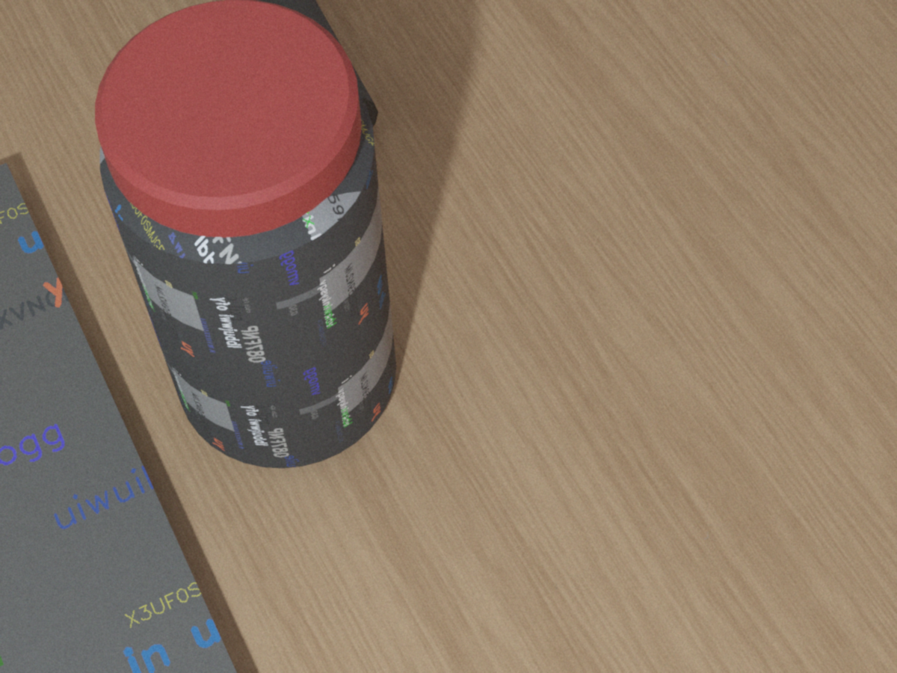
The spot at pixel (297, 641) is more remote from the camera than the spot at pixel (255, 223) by 85 mm.
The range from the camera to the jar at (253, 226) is 360 mm.
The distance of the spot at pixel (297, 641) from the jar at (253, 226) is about 138 mm.
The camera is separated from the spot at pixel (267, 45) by 373 mm.
